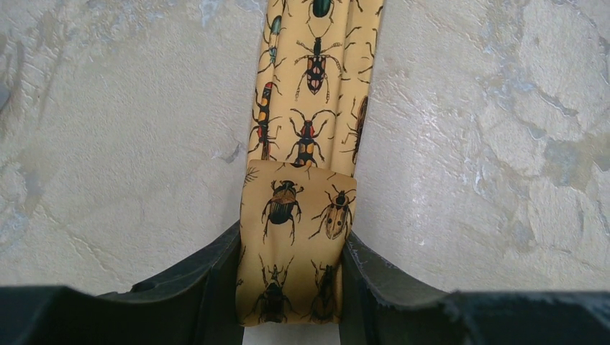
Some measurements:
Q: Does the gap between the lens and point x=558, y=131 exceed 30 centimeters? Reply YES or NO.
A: NO
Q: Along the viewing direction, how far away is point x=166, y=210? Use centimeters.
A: around 15.5 centimeters
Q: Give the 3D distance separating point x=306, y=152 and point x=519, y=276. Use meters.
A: around 0.123 meters
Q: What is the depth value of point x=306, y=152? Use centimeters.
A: around 15.4 centimeters
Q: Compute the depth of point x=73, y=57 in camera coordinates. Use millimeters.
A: around 162 millimeters
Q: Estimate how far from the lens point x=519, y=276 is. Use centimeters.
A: around 15.3 centimeters
